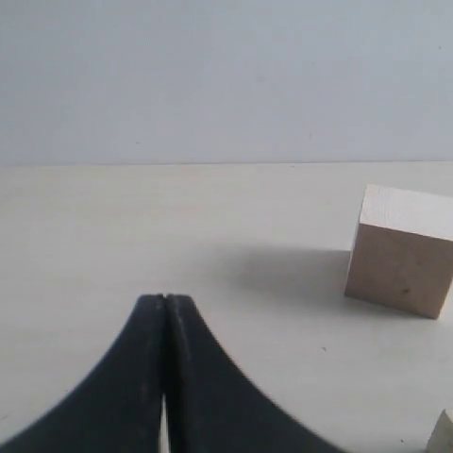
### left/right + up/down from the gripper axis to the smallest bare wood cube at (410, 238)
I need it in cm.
19.9 right, 8.8 down

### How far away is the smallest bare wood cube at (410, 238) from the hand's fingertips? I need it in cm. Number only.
33.0

